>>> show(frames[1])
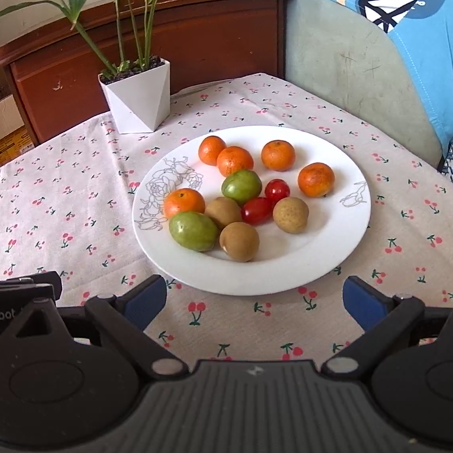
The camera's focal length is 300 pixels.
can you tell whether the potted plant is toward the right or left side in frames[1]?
Left

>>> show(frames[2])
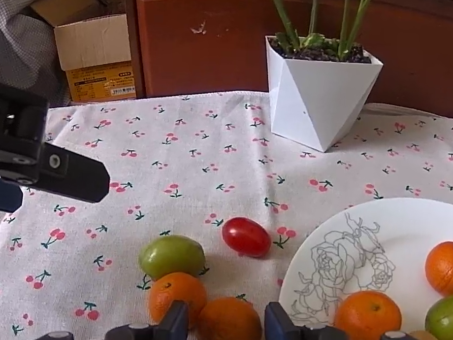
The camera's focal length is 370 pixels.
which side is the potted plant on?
Right

